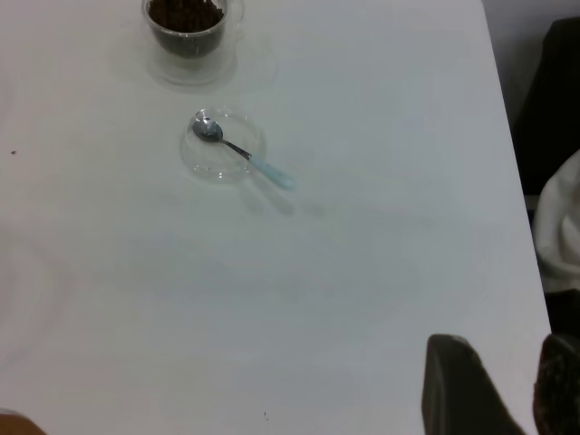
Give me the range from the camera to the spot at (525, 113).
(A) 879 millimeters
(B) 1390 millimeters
(A)
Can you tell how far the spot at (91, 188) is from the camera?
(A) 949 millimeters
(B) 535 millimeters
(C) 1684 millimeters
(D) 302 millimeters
(B)
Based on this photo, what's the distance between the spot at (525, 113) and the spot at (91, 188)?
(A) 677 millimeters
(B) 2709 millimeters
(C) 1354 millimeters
(A)
